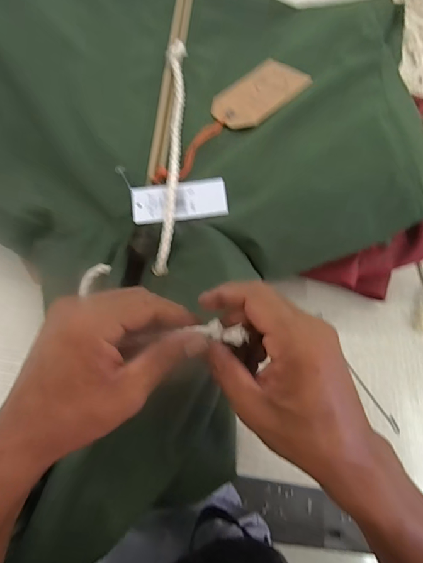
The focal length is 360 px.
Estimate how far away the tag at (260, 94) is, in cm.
37.0
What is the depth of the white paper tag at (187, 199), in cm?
32.4
